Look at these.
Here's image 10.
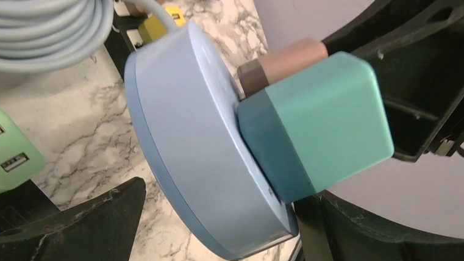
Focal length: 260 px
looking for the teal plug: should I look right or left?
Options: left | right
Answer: right
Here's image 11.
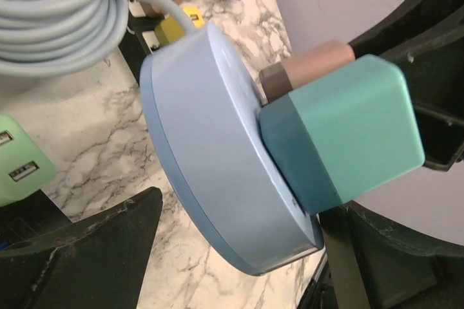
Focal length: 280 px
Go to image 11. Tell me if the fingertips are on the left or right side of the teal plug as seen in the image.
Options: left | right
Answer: left
